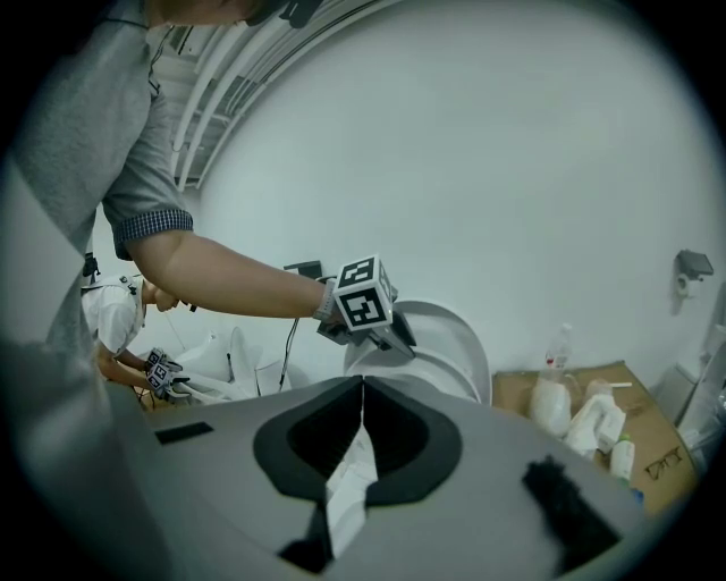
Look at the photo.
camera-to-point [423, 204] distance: 0.521 m
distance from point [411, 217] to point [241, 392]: 1.289 m
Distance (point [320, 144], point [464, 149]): 0.614 m
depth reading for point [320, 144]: 0.640 m
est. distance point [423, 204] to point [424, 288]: 0.286 m
